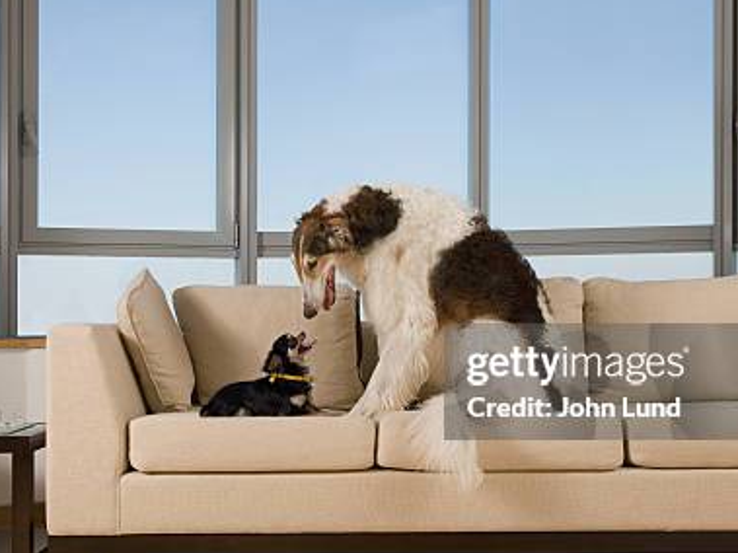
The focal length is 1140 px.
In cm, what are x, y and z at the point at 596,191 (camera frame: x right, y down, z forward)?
(90, -34, 453)

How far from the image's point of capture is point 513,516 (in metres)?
3.10

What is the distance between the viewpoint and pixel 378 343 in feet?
11.3

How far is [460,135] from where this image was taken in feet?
15.1

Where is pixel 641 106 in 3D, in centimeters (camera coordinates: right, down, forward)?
(107, -67, 448)

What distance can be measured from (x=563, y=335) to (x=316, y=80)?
1.60 metres

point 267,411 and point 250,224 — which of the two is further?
point 250,224

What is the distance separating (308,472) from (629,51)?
2309 millimetres

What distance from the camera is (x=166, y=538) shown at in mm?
3076

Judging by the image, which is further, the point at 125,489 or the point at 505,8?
the point at 505,8

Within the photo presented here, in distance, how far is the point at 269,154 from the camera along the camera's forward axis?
15.0 ft

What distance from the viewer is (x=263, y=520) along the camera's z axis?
10.1 feet

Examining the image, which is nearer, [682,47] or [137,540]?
[137,540]

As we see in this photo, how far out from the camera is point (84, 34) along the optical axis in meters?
4.30

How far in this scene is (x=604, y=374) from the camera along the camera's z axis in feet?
12.4

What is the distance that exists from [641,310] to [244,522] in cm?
154

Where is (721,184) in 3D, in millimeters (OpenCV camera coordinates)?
(1332, -350, 4341)

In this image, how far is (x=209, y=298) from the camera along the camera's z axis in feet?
12.1

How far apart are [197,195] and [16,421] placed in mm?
1324

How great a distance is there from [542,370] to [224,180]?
5.56 ft

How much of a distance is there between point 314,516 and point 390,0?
233 centimetres
